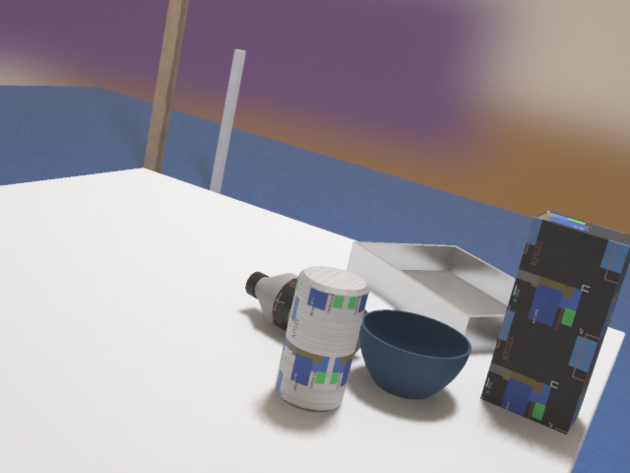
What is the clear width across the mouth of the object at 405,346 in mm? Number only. 110
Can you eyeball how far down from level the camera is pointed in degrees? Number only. 16
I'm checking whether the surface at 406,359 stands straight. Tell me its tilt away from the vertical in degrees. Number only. 6
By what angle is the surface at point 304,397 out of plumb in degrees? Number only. 0
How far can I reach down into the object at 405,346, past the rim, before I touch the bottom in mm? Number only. 54
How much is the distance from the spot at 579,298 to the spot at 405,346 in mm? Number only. 194
